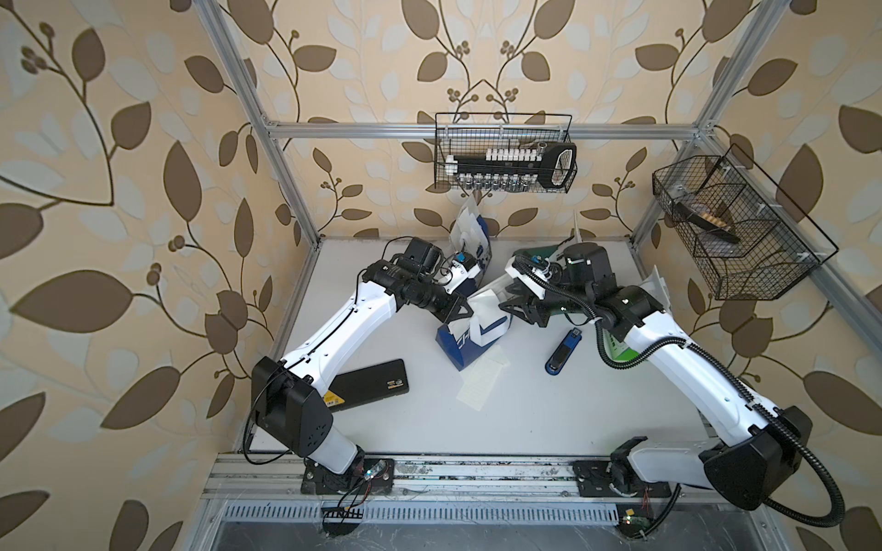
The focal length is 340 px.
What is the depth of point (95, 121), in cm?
52.0
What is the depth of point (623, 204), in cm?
113.8
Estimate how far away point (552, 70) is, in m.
0.836
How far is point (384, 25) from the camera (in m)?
0.770
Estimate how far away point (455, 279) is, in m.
0.697
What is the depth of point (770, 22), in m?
0.727
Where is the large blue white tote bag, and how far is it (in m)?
(469, 227), 1.008 m
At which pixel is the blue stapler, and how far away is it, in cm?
(559, 357), 93.9 cm
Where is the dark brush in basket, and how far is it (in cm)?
(708, 222), 75.7 cm
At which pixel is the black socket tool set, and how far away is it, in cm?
(549, 164), 85.3 cm
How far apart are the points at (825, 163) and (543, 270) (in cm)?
57.5
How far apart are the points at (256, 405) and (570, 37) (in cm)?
95.0
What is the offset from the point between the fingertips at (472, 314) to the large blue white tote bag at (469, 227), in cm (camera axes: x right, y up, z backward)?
0.5, 23.2, -24.3
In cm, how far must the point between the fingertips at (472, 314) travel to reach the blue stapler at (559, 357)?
33.8
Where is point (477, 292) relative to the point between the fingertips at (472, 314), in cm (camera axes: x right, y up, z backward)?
1.1, 5.2, 1.6
